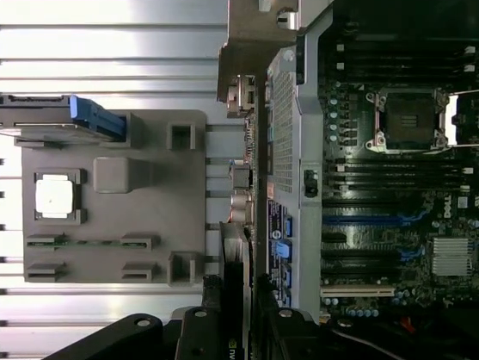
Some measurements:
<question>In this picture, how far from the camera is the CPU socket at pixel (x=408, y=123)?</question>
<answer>About 391 millimetres.</answer>
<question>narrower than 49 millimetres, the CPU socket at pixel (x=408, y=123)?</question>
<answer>No.</answer>
